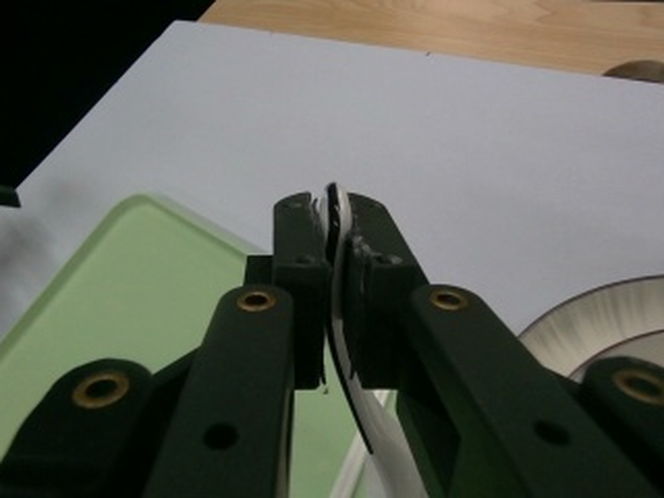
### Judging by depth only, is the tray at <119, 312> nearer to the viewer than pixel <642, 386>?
Nope.

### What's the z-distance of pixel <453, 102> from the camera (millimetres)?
About 357 millimetres from the camera.

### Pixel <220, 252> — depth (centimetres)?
Depth: 35.9 centimetres.

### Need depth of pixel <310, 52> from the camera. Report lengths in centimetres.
Around 45.9 centimetres.

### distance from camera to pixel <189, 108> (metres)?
Looks like 0.487 metres.

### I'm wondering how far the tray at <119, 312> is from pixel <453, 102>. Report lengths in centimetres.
My estimate is 32.0 centimetres.

